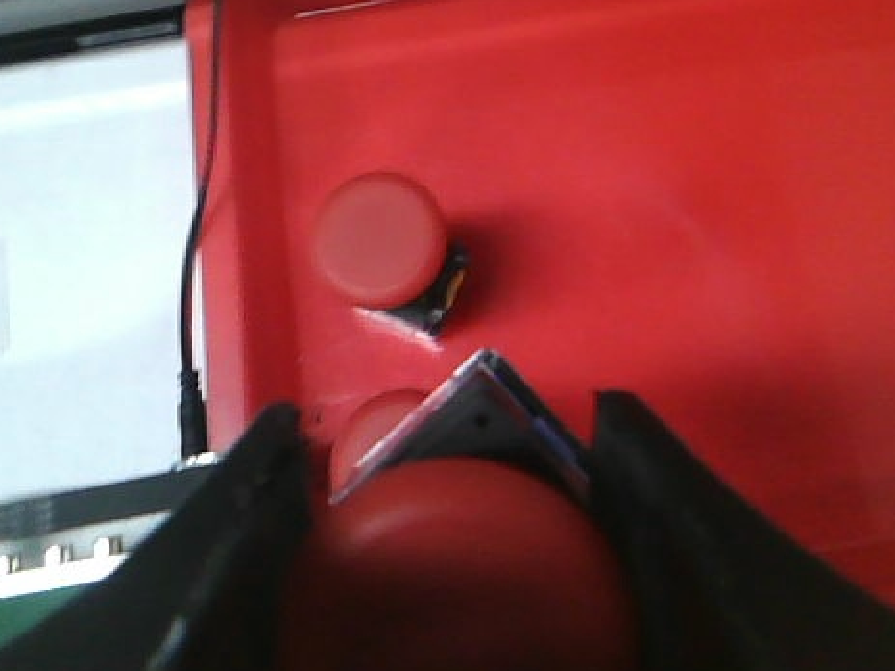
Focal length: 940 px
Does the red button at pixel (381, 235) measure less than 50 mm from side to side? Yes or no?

Yes

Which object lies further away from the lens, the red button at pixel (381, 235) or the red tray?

red tray

